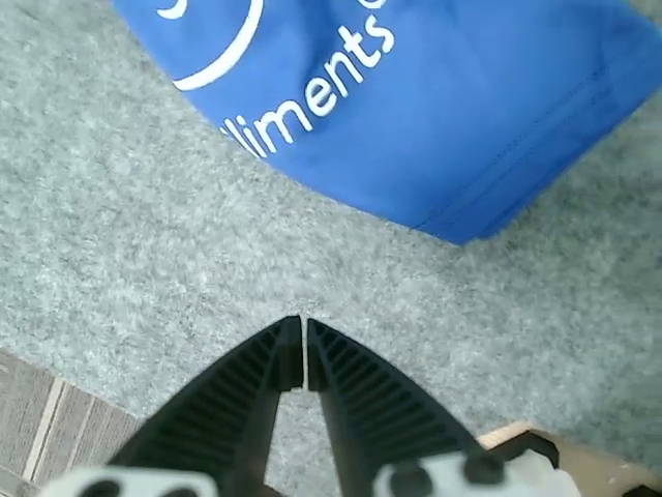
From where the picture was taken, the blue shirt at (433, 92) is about 17.7 centimetres away.
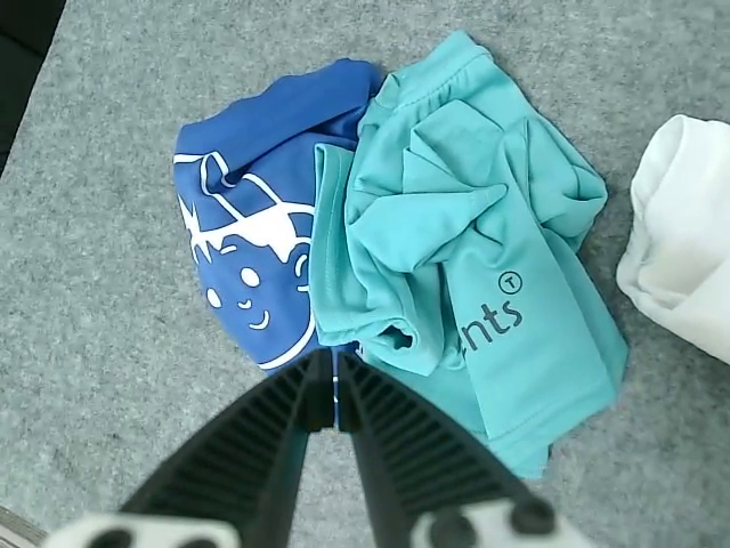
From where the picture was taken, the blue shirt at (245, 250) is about 26.5 centimetres away.
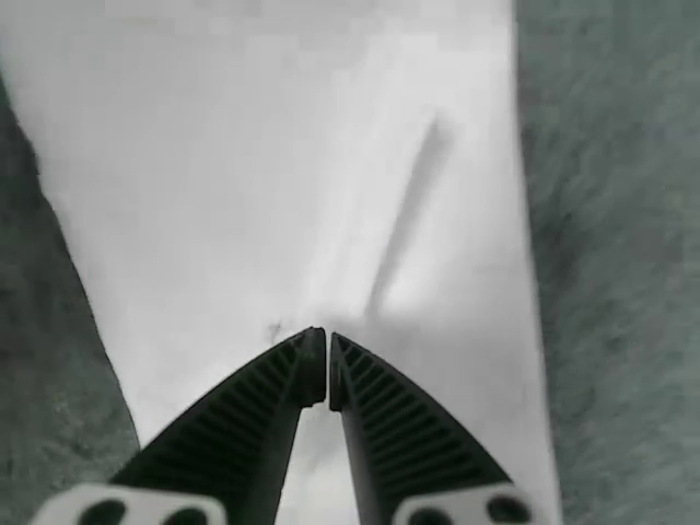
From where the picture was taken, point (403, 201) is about 14.7 centimetres away.
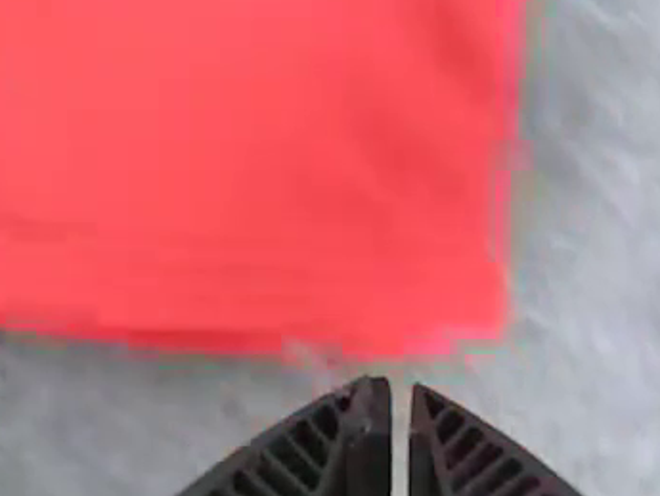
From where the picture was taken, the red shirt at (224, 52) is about 21.0 centimetres away.
